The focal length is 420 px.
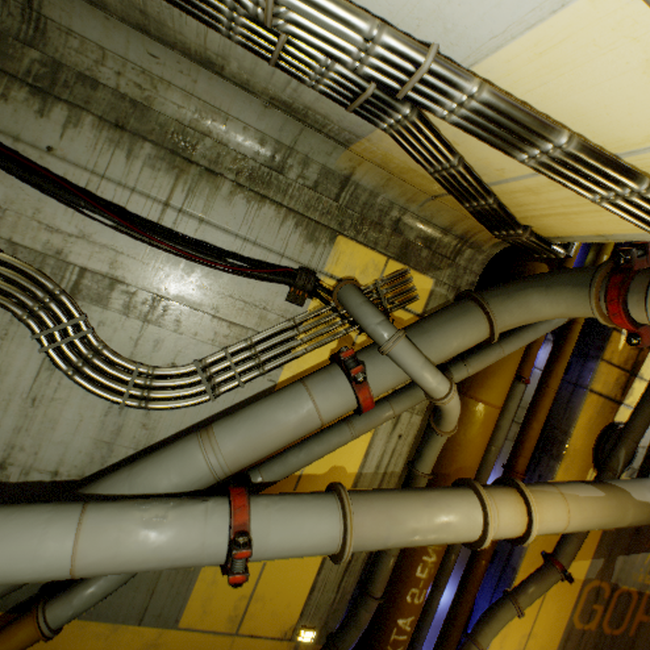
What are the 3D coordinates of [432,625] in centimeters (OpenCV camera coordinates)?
(155, 431, 635)

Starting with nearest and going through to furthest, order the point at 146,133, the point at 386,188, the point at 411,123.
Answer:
the point at 411,123
the point at 146,133
the point at 386,188

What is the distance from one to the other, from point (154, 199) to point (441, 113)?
2.69 m

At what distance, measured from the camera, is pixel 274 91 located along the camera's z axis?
132 inches

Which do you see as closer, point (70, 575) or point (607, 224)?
point (70, 575)

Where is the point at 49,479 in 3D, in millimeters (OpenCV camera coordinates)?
(-2540, 1408, 4017)

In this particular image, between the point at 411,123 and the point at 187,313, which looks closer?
the point at 411,123

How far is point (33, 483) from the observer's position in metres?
3.98

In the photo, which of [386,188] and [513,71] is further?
[386,188]

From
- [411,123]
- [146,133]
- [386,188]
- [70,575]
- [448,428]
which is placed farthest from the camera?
[448,428]

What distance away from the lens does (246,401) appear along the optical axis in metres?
4.47

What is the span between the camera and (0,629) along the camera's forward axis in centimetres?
351

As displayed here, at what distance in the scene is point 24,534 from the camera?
295 cm

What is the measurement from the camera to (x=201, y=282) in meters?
4.12

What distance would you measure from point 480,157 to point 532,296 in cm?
181

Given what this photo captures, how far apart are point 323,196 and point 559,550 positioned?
560 cm

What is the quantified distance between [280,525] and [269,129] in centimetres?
351

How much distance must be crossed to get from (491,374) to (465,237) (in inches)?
65.9

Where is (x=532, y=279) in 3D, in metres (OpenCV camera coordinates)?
(2.16, -0.49, 4.34)

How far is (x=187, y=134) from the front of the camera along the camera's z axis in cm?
385

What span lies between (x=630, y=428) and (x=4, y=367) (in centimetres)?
735

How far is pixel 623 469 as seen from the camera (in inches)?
227

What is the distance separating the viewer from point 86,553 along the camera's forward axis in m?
3.04
